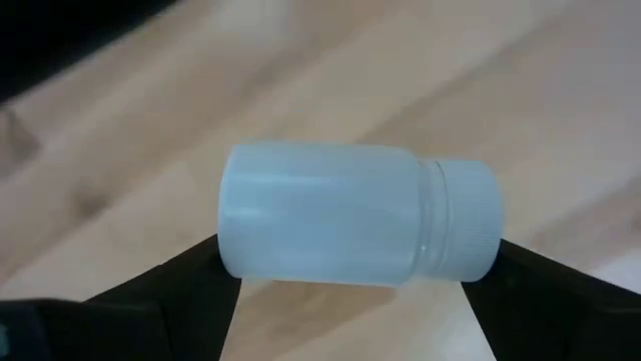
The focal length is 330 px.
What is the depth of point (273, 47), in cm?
15.4
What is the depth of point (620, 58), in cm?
14.9
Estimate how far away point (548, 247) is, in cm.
17.6
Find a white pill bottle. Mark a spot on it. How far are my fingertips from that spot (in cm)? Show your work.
Where the fingertips would meet: pixel (353, 240), depth ≈ 11.0 cm
White pill bottle: pixel (362, 215), depth ≈ 8.0 cm
Forward = object depth - fingertip depth = 8.0 - 11.0 = -3.0 cm
Right of the fingertips ≈ -0.1 cm
Down from the fingertips ≈ -1.1 cm
Straight-line distance = √(forward² + right² + down²) = √((-3.0)² + (-0.1)² + (-1.1)²) = 3.2 cm
